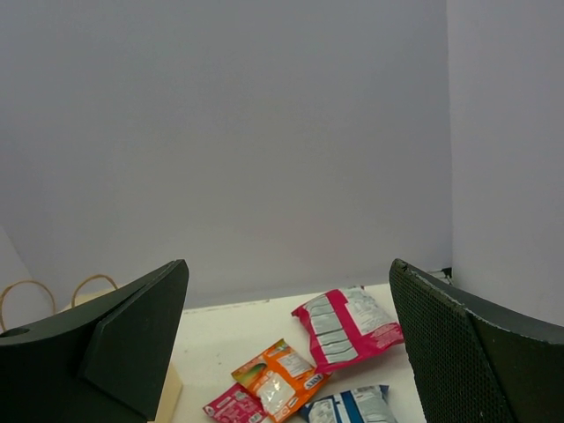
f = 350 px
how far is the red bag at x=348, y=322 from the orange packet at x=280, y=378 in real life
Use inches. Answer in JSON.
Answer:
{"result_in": 7.0}
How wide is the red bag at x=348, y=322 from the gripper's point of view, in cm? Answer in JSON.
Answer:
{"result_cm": 17.4}
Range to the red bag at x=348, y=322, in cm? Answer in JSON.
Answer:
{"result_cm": 72.4}
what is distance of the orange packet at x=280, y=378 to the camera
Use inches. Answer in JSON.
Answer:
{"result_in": 26.2}
